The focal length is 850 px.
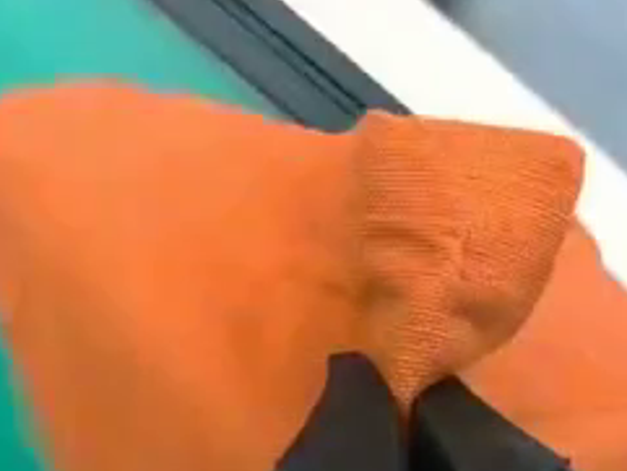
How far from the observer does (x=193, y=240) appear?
0.438 ft

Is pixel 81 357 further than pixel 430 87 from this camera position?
No

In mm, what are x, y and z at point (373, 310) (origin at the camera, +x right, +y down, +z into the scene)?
(8, 10, 109)

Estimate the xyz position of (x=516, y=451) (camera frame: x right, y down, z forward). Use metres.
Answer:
(0.019, 0.020, 0.078)

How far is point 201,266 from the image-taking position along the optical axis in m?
0.13

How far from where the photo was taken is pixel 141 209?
0.14 meters

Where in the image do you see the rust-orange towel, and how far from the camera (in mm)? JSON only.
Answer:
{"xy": [456, 251], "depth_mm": 105}

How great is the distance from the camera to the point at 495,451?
78mm

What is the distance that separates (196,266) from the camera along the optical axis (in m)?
0.13

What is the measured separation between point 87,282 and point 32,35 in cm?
11.1

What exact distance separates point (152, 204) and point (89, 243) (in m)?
0.01

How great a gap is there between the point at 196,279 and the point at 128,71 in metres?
0.11

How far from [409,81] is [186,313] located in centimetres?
9.3

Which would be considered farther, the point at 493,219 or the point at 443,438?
the point at 493,219

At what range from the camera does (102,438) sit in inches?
5.41

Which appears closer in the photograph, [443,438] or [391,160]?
[443,438]

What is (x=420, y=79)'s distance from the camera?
0.648ft

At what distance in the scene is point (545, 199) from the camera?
0.367ft
